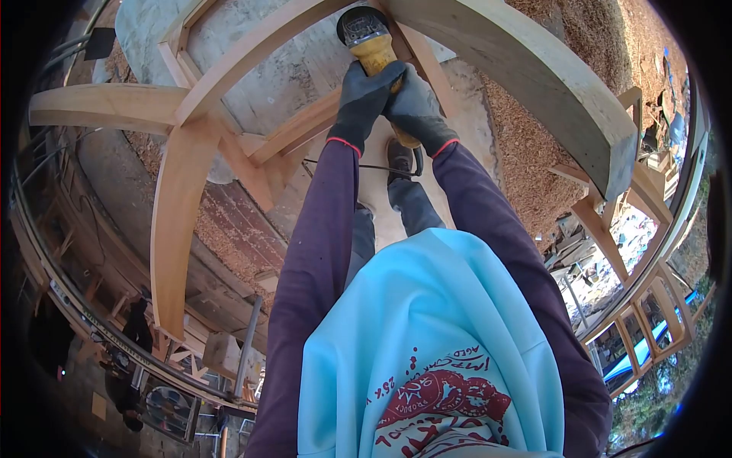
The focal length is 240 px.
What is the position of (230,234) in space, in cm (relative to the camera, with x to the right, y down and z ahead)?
(-75.1, 4.7, 113.0)

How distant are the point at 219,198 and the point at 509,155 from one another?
1431 mm

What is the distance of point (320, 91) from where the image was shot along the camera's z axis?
0.430 metres

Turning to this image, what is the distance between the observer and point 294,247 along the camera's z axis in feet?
0.881

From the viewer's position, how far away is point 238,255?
1235 millimetres

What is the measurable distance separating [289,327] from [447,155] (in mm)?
294

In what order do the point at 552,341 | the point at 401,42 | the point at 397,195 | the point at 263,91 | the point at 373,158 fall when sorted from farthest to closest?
the point at 373,158 → the point at 397,195 → the point at 263,91 → the point at 401,42 → the point at 552,341

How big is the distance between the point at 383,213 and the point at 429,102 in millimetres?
807

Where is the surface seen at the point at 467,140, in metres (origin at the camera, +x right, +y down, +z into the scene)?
(0.408, -0.348, 0.856)

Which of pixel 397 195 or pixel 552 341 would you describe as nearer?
pixel 552 341

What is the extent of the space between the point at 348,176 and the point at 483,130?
815 millimetres

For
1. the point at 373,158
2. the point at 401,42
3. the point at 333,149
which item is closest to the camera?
the point at 333,149

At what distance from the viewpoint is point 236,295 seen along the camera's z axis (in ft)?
4.515

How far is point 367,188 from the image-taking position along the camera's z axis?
1.043 meters

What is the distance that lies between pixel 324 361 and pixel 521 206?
1.361 meters

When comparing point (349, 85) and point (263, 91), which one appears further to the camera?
point (263, 91)

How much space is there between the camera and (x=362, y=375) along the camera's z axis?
0.152 m

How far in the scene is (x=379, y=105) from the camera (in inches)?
11.44

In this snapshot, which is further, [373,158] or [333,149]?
[373,158]

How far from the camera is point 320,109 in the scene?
0.411 metres

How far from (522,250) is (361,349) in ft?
0.725

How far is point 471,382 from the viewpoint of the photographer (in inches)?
4.97

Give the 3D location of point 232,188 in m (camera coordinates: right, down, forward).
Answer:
(-0.623, -0.173, 0.949)
